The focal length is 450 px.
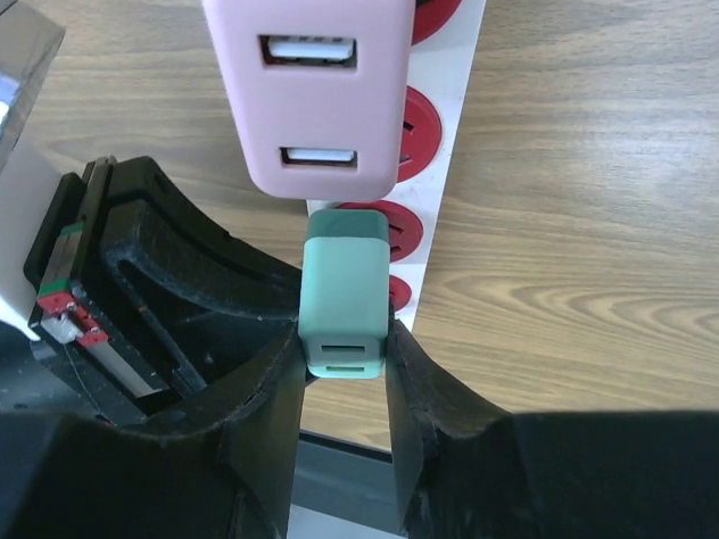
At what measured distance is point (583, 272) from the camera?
0.226 metres

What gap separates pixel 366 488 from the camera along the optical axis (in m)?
0.427

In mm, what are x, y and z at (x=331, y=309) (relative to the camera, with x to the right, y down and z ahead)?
(-8, 12, 132)

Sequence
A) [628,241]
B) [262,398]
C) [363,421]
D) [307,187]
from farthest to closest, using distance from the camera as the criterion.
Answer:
[363,421], [628,241], [307,187], [262,398]

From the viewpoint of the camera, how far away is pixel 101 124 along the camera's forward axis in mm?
261

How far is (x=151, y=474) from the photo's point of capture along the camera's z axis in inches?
1.79

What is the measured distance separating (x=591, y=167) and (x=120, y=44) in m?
0.236

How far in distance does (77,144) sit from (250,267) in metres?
0.191

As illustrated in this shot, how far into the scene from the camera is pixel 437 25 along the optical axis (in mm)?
108

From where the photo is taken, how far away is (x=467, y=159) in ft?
0.689

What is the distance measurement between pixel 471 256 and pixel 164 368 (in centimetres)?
16.2

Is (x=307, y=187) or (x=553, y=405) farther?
(x=553, y=405)

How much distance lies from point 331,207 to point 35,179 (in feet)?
0.288

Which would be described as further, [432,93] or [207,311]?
[207,311]

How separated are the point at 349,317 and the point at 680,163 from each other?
0.156 metres

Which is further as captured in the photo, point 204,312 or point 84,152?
point 84,152

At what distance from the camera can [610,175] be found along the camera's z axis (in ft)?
0.638

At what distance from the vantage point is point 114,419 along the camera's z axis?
141mm

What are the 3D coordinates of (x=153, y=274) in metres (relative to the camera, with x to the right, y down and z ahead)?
(-0.056, 0.001, 0.123)

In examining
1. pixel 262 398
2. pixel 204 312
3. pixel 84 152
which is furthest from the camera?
pixel 84 152

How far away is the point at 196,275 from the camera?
0.138 metres

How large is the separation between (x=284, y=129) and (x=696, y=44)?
0.160 m

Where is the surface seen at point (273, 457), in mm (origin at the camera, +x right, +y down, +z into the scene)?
(-17, 37, 87)
